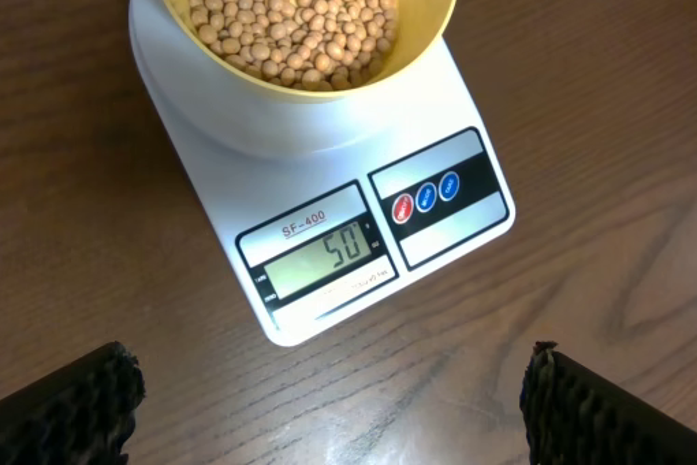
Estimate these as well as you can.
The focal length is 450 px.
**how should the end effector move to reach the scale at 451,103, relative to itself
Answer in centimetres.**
6 cm right, 2 cm up and 17 cm forward.

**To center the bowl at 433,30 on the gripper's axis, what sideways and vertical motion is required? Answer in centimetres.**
4 cm right and 6 cm up.

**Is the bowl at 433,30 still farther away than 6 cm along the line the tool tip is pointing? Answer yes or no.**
Yes.

